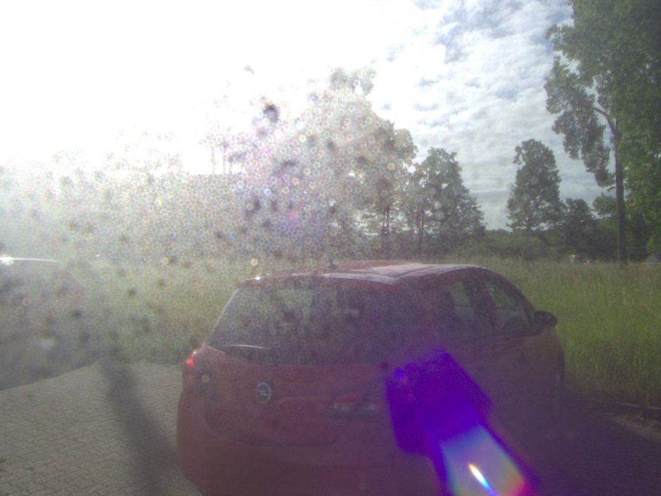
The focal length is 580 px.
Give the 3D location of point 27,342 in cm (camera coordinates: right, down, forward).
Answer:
(-460, 138, 881)

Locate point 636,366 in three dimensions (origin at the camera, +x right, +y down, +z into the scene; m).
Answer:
(3.06, 1.14, 5.73)

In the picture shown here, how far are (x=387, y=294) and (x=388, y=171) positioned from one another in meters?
51.4

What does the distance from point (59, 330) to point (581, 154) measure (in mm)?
42009

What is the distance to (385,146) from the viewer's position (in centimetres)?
5180

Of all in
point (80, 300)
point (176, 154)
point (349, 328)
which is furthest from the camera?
point (176, 154)

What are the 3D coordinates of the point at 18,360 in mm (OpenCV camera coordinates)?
(-4580, 1591, 8503)

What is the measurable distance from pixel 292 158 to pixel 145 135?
2427 centimetres

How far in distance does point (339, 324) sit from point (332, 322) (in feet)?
0.24

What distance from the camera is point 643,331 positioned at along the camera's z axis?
21.2 feet

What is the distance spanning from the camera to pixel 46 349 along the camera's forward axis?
9402mm

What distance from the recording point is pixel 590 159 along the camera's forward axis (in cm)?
4316

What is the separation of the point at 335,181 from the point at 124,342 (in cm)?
5688

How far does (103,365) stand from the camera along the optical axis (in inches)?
319

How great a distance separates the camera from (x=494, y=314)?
376 centimetres

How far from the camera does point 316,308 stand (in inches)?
174

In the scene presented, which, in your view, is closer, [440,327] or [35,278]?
[440,327]

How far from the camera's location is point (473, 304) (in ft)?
12.0

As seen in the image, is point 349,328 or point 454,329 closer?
point 454,329

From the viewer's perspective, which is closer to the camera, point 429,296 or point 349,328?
point 429,296

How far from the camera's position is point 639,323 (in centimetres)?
663

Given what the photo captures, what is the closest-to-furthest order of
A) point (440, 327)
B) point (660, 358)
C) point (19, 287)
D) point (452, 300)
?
1. point (440, 327)
2. point (452, 300)
3. point (660, 358)
4. point (19, 287)

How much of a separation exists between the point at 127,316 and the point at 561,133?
135ft
